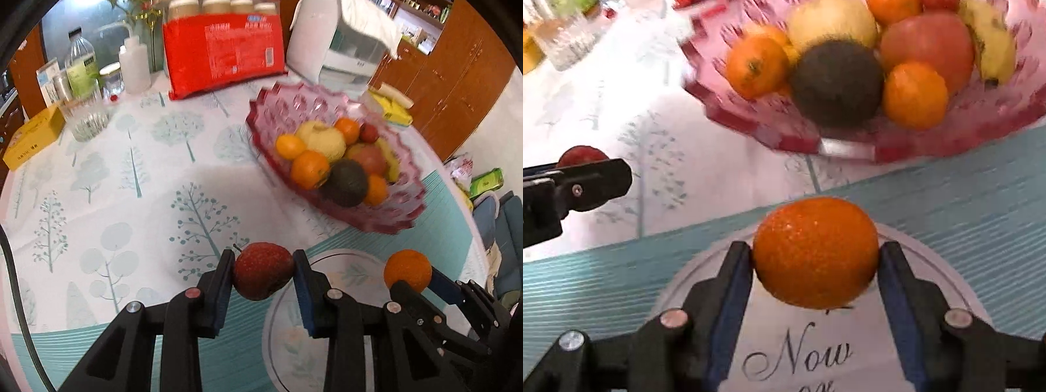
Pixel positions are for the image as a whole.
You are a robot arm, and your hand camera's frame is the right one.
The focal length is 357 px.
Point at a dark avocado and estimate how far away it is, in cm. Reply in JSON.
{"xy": [836, 82], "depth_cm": 19.0}
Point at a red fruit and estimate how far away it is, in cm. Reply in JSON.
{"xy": [579, 156], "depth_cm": 15.0}
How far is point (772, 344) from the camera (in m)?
0.172
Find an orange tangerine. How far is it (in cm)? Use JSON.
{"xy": [815, 251], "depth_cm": 10.4}
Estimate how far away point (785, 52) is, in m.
0.235
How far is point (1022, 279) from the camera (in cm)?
16.9
